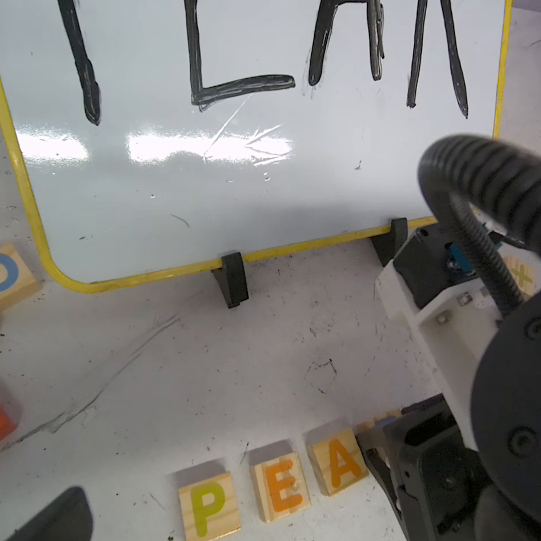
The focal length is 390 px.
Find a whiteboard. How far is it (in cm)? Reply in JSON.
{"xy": [174, 184], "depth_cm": 23.6}
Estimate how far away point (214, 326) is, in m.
0.268
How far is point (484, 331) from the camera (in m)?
0.172
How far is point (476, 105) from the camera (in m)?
0.309
